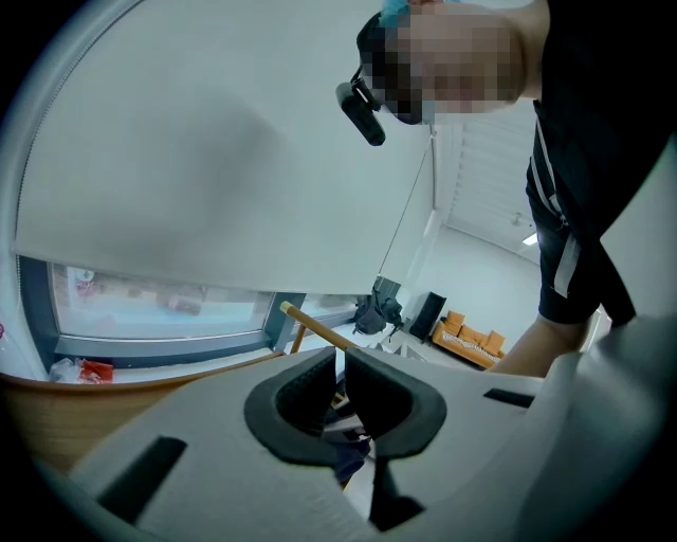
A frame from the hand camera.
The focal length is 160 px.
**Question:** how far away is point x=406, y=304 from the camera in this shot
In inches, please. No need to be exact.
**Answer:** It's roughly 116in from the lens.

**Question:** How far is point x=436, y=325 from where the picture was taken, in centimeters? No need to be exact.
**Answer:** I'd say 284cm.

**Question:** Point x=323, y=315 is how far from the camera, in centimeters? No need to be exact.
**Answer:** I'd say 125cm.

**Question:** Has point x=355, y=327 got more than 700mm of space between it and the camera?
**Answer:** yes

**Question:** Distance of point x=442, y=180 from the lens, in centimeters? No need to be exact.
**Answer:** Approximately 210cm.

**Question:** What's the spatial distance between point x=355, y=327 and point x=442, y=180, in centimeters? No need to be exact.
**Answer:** I'd say 257cm.

